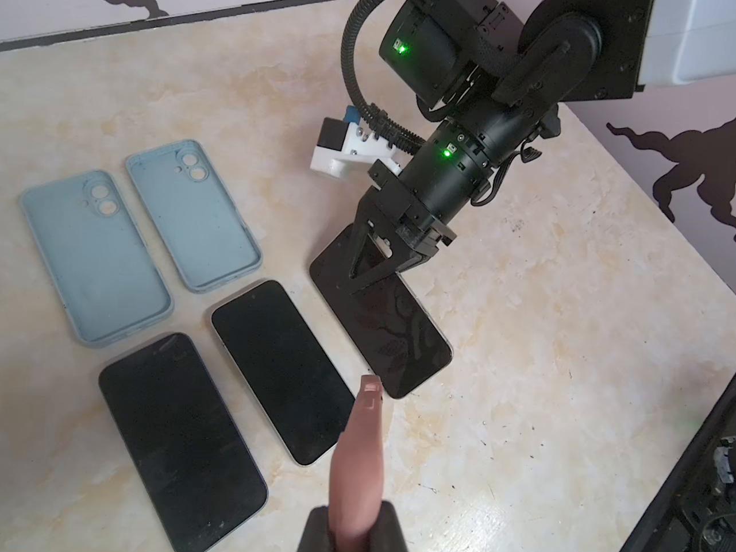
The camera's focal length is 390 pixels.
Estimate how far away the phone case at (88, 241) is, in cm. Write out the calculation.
Actual span ~ 15.1 cm
Opposite edges: (60, 180), (131, 333)
Span in pixels = sqrt((131 - 60)**2 + (333 - 180)**2) = 169 px
Distance from the camera = focal length * actual span / span in pixels = 390 * 15.1 / 169 = 34.8 cm
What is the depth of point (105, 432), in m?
0.28
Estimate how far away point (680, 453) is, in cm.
41.3
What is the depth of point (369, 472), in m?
0.08
